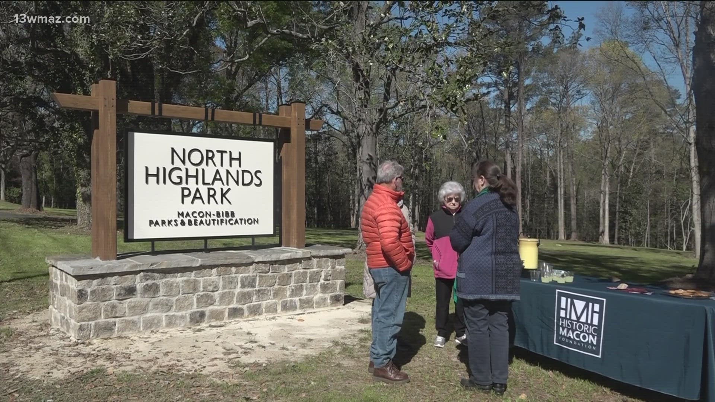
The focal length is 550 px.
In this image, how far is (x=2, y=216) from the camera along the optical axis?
21844 millimetres

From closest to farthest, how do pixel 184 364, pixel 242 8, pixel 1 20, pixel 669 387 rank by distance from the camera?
pixel 669 387, pixel 184 364, pixel 242 8, pixel 1 20

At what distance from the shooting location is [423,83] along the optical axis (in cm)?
1012

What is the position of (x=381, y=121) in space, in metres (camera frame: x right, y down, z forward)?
(0.55, -1.84, 12.70)

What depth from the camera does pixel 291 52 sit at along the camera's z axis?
1798cm

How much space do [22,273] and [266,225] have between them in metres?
5.36

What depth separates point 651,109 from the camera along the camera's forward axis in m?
36.2

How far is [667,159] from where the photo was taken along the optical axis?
1545 inches

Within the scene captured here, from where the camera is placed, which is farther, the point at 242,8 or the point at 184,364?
the point at 242,8

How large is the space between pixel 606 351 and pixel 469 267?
4.27 ft

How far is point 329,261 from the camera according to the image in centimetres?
751

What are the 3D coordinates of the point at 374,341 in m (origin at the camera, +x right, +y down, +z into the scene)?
(0.14, 1.19, 4.64)

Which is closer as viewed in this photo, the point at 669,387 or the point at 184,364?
the point at 669,387

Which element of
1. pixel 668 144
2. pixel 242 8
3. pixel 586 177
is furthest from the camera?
pixel 586 177

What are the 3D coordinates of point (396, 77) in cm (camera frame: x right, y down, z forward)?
(85, -270, 1198)

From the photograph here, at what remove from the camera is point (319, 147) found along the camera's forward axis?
43.8 metres

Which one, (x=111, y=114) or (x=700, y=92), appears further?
(x=700, y=92)

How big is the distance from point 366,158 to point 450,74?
12.3ft

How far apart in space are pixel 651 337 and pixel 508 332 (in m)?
1.10

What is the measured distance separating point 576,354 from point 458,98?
18.2 ft

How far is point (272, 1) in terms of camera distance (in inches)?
635

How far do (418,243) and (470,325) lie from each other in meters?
15.9

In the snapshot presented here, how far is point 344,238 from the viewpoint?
69.5 feet
